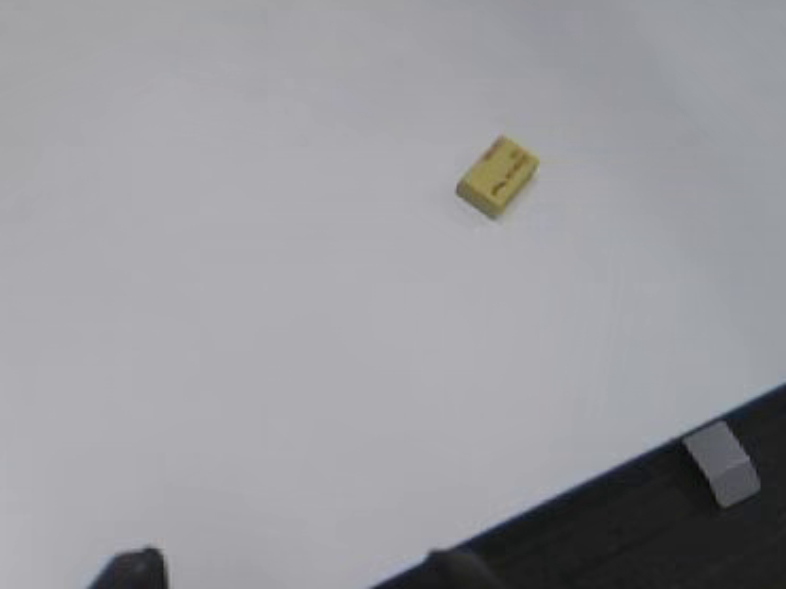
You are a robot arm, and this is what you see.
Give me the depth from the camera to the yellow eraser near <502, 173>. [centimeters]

Approximately 44.7cm.

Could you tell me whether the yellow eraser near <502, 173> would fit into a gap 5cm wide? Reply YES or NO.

YES

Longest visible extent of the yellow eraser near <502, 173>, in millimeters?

It comes to about 32mm.

